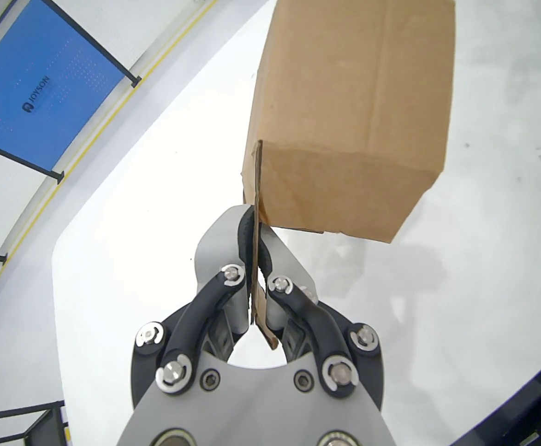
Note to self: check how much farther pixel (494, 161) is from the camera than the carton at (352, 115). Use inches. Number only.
3.5

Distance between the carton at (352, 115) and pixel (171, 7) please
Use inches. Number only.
115.1

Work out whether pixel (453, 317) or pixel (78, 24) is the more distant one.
pixel (78, 24)

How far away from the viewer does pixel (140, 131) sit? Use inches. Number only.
70.8

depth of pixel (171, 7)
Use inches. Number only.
77.0

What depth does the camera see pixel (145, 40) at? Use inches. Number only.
78.8

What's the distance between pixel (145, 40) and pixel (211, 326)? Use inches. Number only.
114.6

